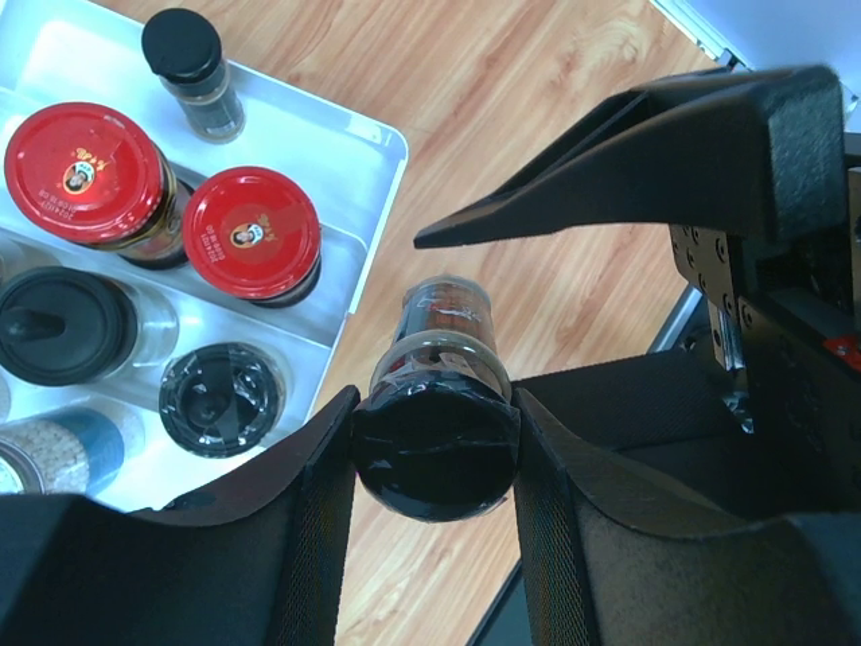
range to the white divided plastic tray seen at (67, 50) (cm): 36.4
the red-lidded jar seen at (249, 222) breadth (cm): 6.4
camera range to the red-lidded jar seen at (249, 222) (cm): 25.9
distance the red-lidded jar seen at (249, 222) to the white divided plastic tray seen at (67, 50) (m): 0.242
